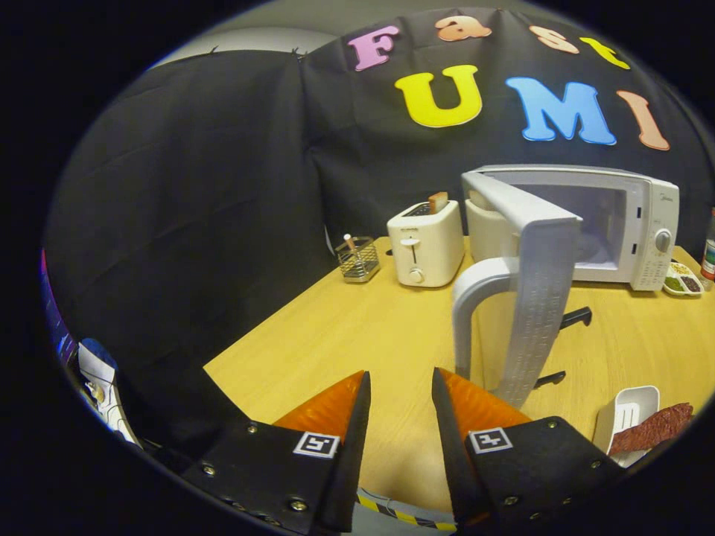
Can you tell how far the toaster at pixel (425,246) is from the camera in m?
about 0.435 meters
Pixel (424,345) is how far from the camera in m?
about 0.335 meters
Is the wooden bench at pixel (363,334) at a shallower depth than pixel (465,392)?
no
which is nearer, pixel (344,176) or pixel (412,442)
pixel (412,442)
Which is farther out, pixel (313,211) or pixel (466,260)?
pixel (313,211)
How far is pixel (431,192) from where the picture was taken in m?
about 0.775 meters
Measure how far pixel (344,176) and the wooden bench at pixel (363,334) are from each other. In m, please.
about 0.736 meters
